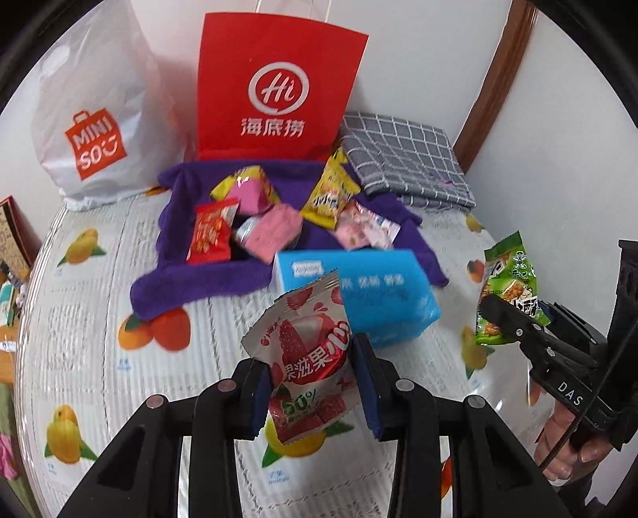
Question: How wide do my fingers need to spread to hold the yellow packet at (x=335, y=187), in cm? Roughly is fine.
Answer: That'd be about 5 cm.

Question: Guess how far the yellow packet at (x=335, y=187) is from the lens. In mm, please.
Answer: I'd estimate 293 mm.

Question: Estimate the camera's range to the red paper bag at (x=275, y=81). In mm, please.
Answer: The depth is 253 mm.

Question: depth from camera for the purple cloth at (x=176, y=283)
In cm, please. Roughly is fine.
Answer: It's about 20 cm away.

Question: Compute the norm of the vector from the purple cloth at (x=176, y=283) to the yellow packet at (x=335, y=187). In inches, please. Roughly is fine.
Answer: Best guess: 8 in.

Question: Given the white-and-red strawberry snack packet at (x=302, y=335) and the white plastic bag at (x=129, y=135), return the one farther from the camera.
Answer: The white plastic bag.

